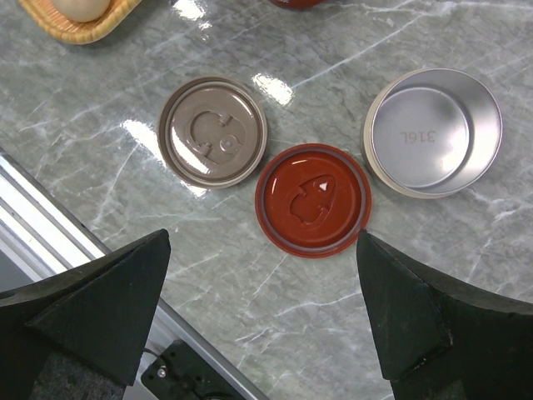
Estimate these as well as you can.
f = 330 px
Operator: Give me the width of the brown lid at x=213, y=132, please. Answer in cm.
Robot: ~11.5 centimeters.
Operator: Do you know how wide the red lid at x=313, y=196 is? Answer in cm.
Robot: ~11.7 centimeters.
